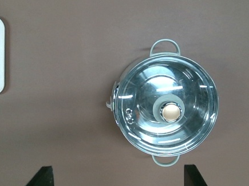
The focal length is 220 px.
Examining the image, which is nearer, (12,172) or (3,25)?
(3,25)

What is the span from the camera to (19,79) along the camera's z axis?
0.635 m

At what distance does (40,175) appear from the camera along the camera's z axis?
0.439 ft

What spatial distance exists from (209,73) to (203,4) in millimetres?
194

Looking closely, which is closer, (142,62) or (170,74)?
(142,62)

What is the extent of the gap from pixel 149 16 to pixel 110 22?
0.109m

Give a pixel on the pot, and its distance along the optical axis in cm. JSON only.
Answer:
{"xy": [165, 109], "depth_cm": 45.8}

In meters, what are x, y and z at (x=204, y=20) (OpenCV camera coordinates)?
(0.224, -0.202, 0.603)

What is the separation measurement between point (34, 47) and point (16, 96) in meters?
0.151

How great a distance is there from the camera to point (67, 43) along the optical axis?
619mm

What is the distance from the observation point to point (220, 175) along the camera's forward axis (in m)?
0.668

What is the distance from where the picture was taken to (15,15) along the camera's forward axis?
2.000 ft

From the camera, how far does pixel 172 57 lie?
1.634ft

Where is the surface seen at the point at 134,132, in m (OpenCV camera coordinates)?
(0.025, 0.094, 0.528)

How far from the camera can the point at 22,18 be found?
2.003 ft

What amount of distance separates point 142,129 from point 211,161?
27.2 centimetres

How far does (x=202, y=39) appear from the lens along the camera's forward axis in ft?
2.004

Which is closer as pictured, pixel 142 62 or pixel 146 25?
pixel 142 62
